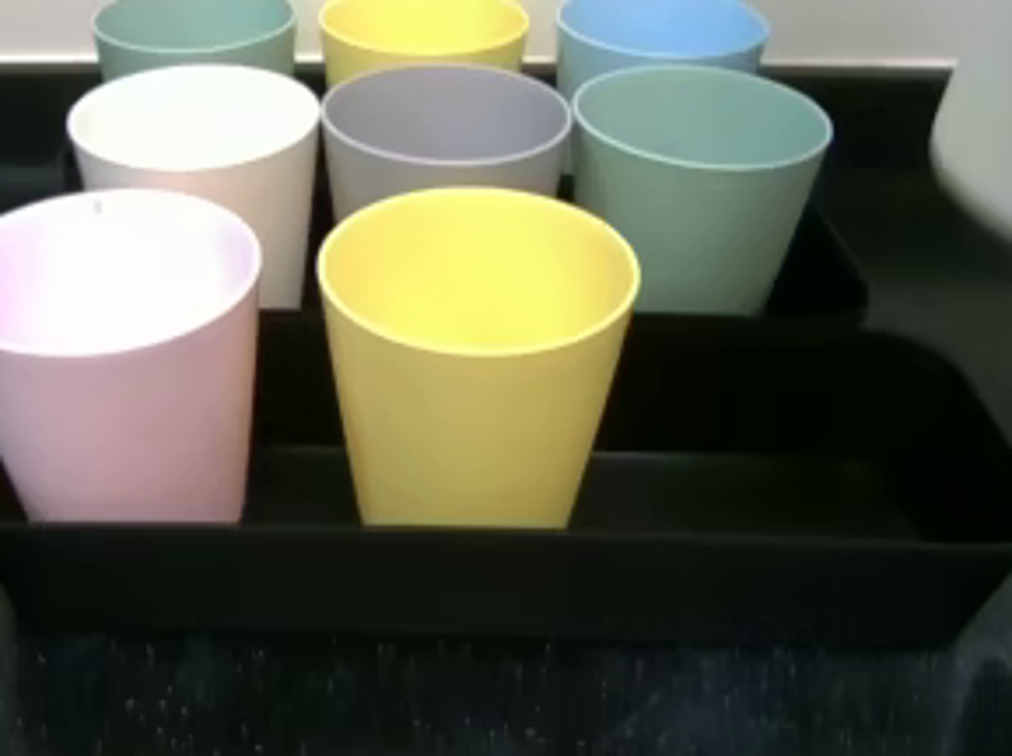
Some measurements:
From the image, the width of the yellow cup at pixel x=477, y=278 is estimated at 6.4 centimetres.
As the crow flies, the yellow cup at pixel x=477, y=278 to the tray at pixel x=814, y=502 is 11.9 centimetres.
Looking through the camera, the tray at pixel x=814, y=502 is about 32.7 centimetres away.
